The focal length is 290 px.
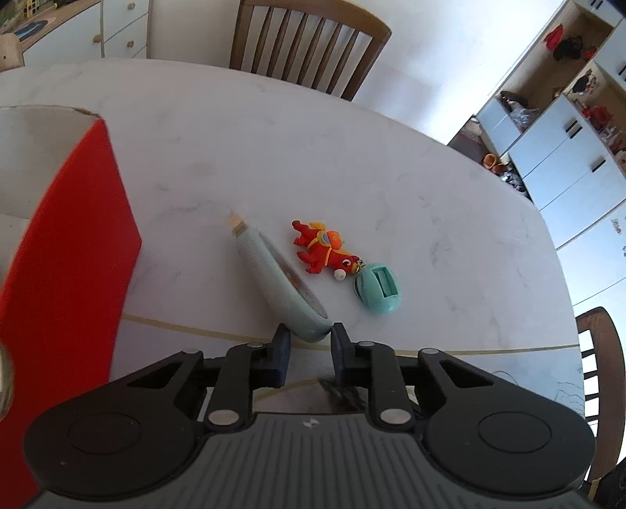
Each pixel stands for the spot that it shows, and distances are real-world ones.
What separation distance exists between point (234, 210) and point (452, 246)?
21.7 centimetres

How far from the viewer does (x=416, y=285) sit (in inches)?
9.55

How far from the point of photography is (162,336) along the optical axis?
6.37 inches

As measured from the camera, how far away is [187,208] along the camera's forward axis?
20.5 cm

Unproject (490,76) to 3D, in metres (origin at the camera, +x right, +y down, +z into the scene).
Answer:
(0.708, -0.721, 0.810)

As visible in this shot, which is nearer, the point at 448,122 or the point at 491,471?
the point at 491,471

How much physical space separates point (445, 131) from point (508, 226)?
0.972 metres

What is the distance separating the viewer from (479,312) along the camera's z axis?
0.255 metres

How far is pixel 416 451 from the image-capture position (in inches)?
1.82

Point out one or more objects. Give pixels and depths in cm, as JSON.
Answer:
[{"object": "pale blue-green correction tape dispenser", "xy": [274, 281], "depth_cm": 15.4}, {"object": "desk", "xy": [391, 176], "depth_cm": 29.5}, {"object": "teal egg-shaped case", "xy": [377, 290], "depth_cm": 20.1}, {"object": "red sheet", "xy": [66, 249], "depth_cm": 8.4}, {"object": "wooden chair", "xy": [310, 47], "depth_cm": 75.2}]

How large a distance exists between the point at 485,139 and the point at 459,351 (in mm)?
2825

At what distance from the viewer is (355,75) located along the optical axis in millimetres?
806

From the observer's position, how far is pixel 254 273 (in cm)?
15.8

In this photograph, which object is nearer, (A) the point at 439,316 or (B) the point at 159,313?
(B) the point at 159,313

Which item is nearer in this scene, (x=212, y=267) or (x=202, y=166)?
(x=212, y=267)

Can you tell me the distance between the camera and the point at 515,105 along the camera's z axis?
74.54 inches

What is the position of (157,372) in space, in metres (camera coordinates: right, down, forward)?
(-0.048, 0.035, 0.078)

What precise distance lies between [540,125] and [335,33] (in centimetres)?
201.2
